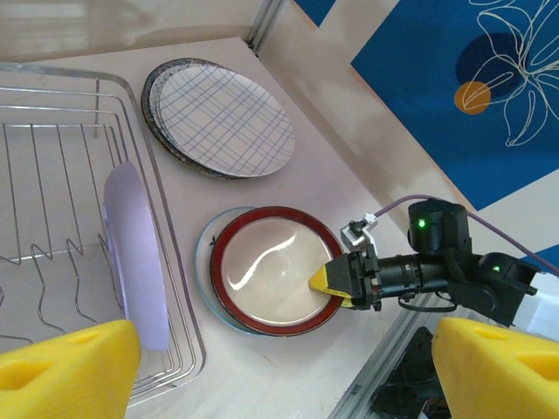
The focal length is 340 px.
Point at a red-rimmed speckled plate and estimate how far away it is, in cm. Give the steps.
Pixel: (266, 255)
Edges: (276, 207), (276, 334)
Apparent size = 334 - 207 = 127 px
Physical size ~ 19.6 cm
Distance = focal length * physical size / apparent size = 340 * 19.6 / 127 = 52.5 cm
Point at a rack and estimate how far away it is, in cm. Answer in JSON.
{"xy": [72, 124], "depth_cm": 50.3}
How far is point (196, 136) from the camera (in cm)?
57.1
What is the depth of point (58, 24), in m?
0.525
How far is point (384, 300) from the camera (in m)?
0.638
